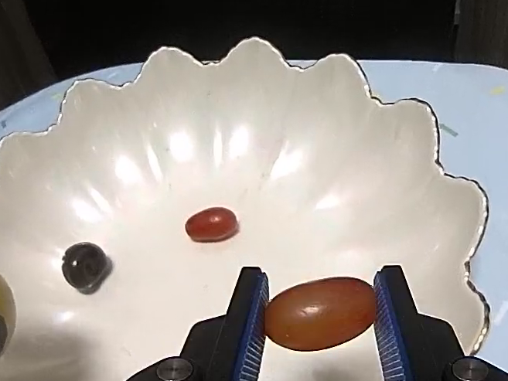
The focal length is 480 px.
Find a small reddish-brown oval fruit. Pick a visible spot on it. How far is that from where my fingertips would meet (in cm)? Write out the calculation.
Where the fingertips would meet: pixel (324, 282), depth ≈ 12.9 cm
Small reddish-brown oval fruit: pixel (319, 314), depth ≈ 10.8 cm
Ahead = object depth − fingertip depth = 10.8 − 12.9 = -2.1 cm
Right of the fingertips ≈ -0.1 cm
Down from the fingertips ≈ 0.2 cm
Total distance = √(ahead² + right² + down²) = √((-2.1)² + (-0.1)² + 0.2²) = 2.1 cm
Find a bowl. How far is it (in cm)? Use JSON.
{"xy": [332, 178], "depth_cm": 27.6}
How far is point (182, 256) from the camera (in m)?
0.259
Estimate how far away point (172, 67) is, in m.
0.297
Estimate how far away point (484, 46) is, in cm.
52.6
